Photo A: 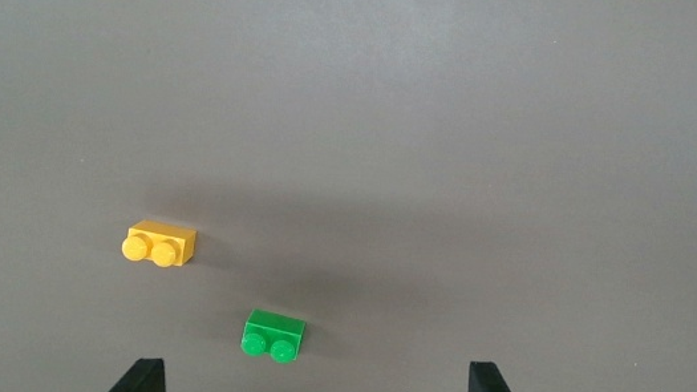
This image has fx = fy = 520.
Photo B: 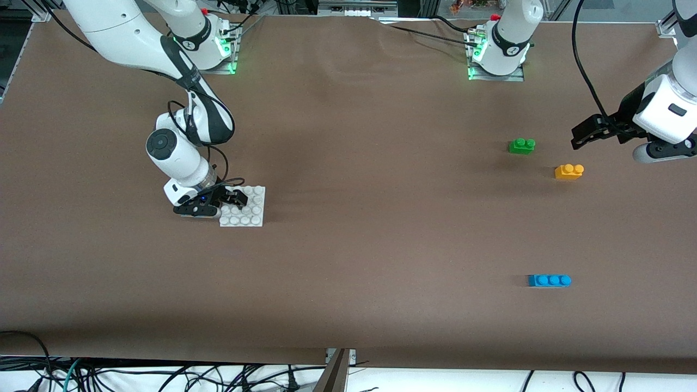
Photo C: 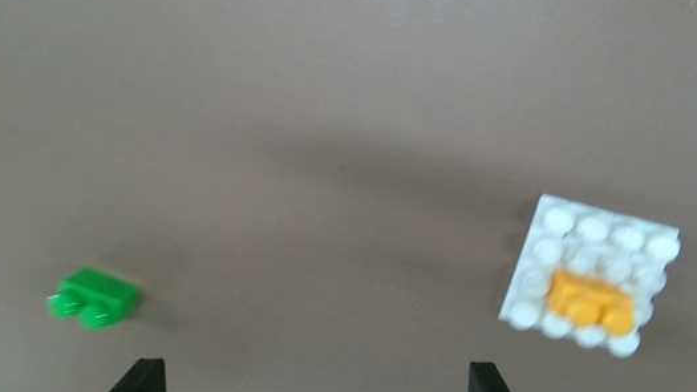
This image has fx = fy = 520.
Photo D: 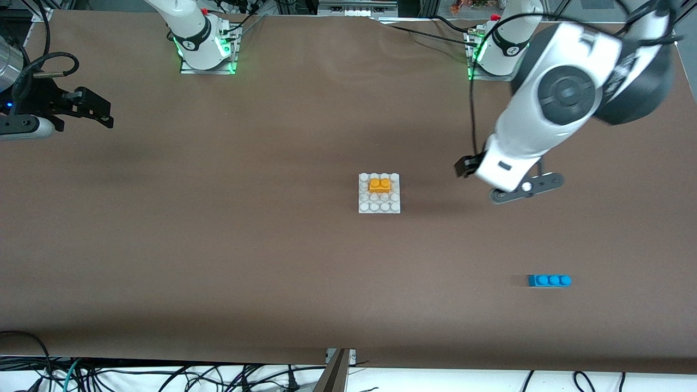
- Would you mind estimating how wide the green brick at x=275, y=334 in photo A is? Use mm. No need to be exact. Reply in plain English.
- 64 mm, roughly.
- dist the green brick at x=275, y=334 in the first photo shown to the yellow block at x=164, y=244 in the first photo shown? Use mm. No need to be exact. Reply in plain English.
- 153 mm or so.
